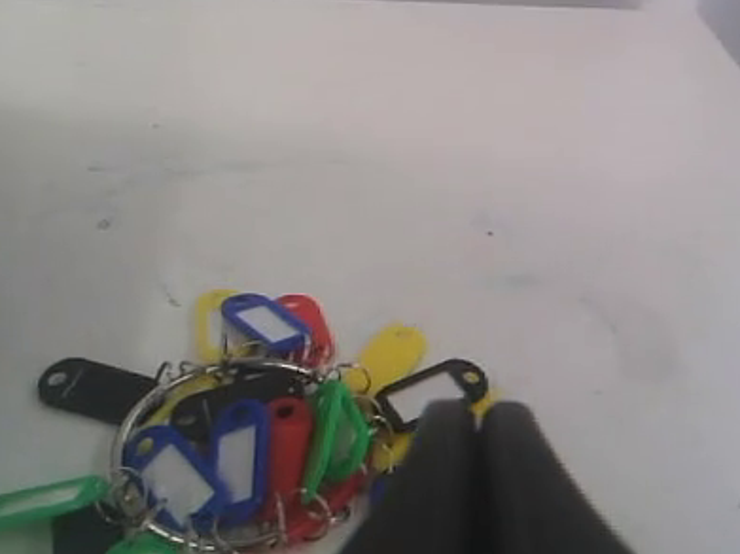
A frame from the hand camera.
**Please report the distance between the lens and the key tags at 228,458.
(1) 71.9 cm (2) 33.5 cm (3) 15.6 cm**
2

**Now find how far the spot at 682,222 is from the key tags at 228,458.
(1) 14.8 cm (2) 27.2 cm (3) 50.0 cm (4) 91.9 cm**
2

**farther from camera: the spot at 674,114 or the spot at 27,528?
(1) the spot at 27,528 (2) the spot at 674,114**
2

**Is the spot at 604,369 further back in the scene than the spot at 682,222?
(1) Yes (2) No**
2

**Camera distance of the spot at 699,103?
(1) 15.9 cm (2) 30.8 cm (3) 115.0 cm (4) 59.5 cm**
4

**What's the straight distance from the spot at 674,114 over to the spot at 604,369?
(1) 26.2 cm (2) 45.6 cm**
1

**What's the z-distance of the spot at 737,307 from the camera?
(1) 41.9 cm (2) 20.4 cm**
1

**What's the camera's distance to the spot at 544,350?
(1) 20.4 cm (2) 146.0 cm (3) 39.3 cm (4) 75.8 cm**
3

